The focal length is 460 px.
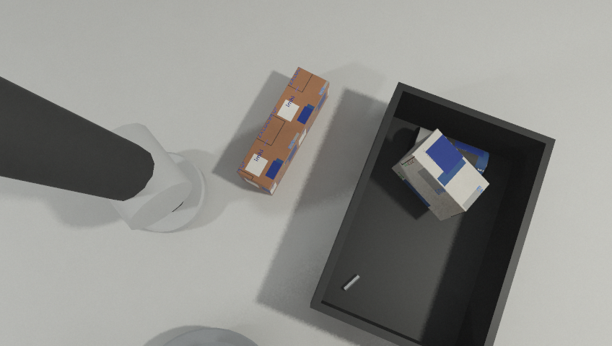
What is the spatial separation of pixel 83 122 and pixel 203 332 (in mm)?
410

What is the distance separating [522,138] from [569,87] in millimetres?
227

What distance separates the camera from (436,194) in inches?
28.02

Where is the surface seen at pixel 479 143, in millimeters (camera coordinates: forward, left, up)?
(810, -308, 52)

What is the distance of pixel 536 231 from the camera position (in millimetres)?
800

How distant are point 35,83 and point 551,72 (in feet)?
3.233

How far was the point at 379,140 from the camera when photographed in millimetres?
716

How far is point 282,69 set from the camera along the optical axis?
0.875m

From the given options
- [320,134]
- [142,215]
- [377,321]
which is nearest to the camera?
[142,215]

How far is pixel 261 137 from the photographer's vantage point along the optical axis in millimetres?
775

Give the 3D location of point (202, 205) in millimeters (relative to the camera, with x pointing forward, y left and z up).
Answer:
(795, 181, -57)

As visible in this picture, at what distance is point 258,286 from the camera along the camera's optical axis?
0.786 meters

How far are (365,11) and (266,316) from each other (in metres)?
0.605

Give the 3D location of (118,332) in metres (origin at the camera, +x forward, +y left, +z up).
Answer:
(0.772, 0.317, -0.271)

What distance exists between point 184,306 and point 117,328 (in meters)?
0.117

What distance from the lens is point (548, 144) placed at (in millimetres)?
711

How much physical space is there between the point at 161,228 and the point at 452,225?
0.505 metres

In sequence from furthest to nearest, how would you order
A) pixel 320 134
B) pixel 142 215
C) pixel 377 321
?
pixel 320 134, pixel 377 321, pixel 142 215

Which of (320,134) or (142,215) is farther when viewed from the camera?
(320,134)

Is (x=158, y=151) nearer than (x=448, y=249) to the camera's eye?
Yes

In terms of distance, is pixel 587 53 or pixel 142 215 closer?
pixel 142 215

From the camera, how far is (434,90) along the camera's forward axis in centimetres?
86.1

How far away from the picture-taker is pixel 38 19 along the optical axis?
2.970 feet
